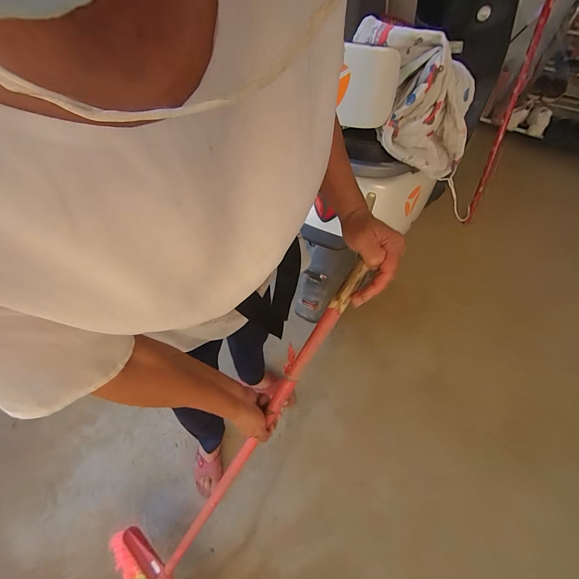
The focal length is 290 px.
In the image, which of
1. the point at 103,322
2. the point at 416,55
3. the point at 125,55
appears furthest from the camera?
the point at 416,55

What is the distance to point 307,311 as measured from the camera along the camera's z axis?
3.278 ft

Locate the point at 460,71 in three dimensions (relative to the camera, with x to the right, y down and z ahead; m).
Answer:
(0.389, -0.495, 0.695)

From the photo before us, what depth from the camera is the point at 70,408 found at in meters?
1.02

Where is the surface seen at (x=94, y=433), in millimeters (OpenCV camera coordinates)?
(-663, 491, 971)

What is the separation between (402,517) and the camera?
87.6cm

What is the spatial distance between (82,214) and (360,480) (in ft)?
3.52

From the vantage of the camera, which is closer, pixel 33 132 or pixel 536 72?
pixel 33 132

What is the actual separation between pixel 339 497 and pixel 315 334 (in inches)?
30.70

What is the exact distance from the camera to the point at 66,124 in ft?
0.39

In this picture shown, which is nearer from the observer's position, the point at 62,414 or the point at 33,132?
the point at 33,132

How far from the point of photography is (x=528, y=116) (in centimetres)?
171.9

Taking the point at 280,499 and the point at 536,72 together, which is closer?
the point at 280,499

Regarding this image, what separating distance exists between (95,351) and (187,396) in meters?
0.14

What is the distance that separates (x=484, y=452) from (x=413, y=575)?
406 millimetres

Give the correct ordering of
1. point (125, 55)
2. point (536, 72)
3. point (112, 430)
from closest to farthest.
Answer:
point (125, 55), point (112, 430), point (536, 72)

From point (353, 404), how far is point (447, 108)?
903 mm

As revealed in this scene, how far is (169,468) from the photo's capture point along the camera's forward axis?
932 millimetres

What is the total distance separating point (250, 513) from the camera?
0.88 metres

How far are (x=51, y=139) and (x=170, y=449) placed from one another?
1.08m

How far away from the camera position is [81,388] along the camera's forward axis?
25.5 centimetres

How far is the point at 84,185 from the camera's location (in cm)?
13.3

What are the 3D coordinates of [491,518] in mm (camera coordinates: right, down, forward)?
(584, 666, 855)
